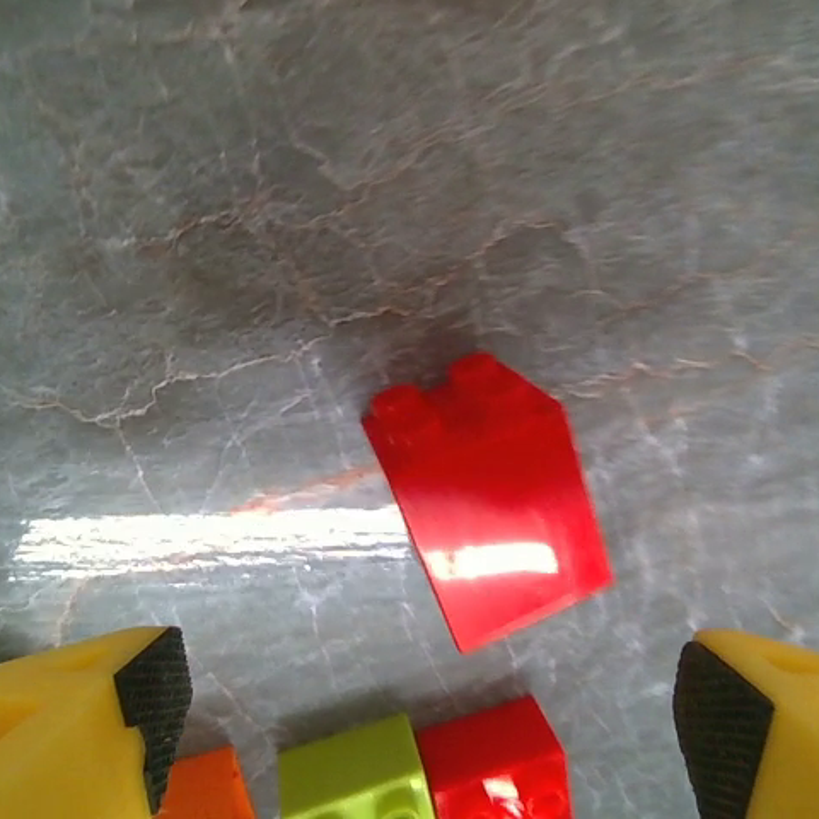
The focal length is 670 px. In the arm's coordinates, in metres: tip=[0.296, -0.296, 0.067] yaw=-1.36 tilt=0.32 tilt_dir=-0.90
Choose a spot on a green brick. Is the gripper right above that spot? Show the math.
Green brick: at (355, 778)
Going straight down, the gripper lands at: (362, 505)
Offset right in the picture ≈ -0.006 m
Offset up in the picture ≈ -0.059 m
Picture right, in the arm's axes = (cos(yaw), sin(yaw)) = (cos(-1.36), sin(-1.36)) = (0.209, -0.978)
Picture up, in the arm's axes = (-sin(yaw), cos(yaw)) = (0.978, 0.209)
Move = offset right · picture right + offset up · picture up = -0.006 · (0.209, -0.978) + (-0.059) · (0.978, 0.209) = (-0.059, -0.006) m
Target = tip + move = (0.296, -0.296) + (-0.059, -0.006) = (0.237, -0.302) m
Distance to move = √((-0.059)² + (-0.006)²) = 0.059 m
Lined up (within 0.02 m)? 0.059 ≥ 0.02, so no
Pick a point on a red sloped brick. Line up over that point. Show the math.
Red sloped brick: at (488, 521)
Going straight down, the gripper lands at: (362, 505)
Offset right in the picture ≈ 0.015 m
Offset up in the picture ≈ 0.010 m, after correcting for the viewing angle (in raw pixels, the point is below the landing spot)
Picture right, in the arm's axes = (cos(yaw), sin(yaw)) = (cos(-1.36), sin(-1.36)) = (0.209, -0.978)
Picture up, in the arm's axes = (-sin(yaw), cos(yaw)) = (0.978, 0.209)
Move = offset right · picture right + offset up · picture up = 0.015 · (0.209, -0.978) + 0.010 · (0.978, 0.209) = (0.013, -0.013) m
Target = tip + move = (0.296, -0.296) + (0.013, -0.013) = (0.309, -0.309) m
Distance to move = √(0.013² + (-0.013)²) = 0.018 m
Lined up to begin with (within 0.02 m)? 0.018 < 0.02, so yes
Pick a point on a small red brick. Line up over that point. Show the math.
Small red brick: at (504, 768)
Going straight down, the gripper lands at: (362, 505)
Offset right in the picture ≈ 0.026 m
Offset up in the picture ≈ -0.063 m
Picture right, in the arm's axes = (cos(yaw), sin(yaw)) = (cos(-1.36), sin(-1.36)) = (0.209, -0.978)
Picture up, in the arm's axes = (-sin(yaw), cos(yaw)) = (0.978, 0.209)
Move = offset right · picture right + offset up · picture up = 0.026 · (0.209, -0.978) + (-0.063) · (0.978, 0.209) = (-0.056, -0.039) m
Target = tip + move = (0.296, -0.296) + (-0.056, -0.039) = (0.240, -0.335) m
Distance to move = √((-0.056)² + (-0.039)²) = 0.068 m
Lined up to begin with (within 0.02 m)? 0.068 ≥ 0.02, so no
